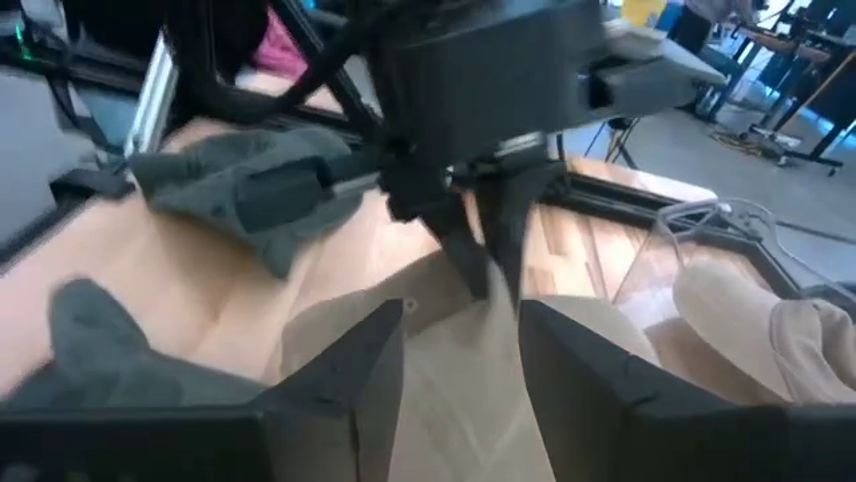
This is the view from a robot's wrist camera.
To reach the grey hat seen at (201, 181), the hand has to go left.
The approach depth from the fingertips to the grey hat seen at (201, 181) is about 25.8 centimetres.
